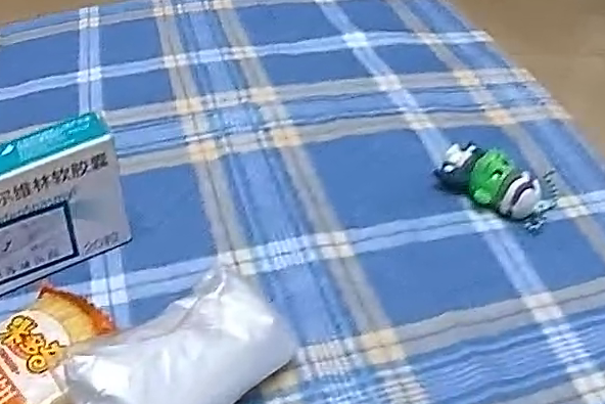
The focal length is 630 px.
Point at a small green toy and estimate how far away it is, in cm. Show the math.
Location: (492, 177)
Edge pixels: (443, 155), (549, 210)
Size in the image = √((549 - 443)² + (210 - 155)²) = 119 px
Actual size ≈ 5.0 cm
Distance from the camera = focal length · actual size / size in the image = 630 · 5.0 / 119 = 26.5 cm
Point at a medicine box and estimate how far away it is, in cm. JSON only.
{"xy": [6, 223], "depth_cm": 19.0}
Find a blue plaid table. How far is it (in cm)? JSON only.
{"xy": [425, 274], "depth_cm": 23.0}
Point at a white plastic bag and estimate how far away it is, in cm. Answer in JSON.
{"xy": [180, 376], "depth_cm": 15.8}
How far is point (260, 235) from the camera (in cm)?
23.5
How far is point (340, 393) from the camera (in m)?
0.20
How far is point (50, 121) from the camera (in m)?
0.28
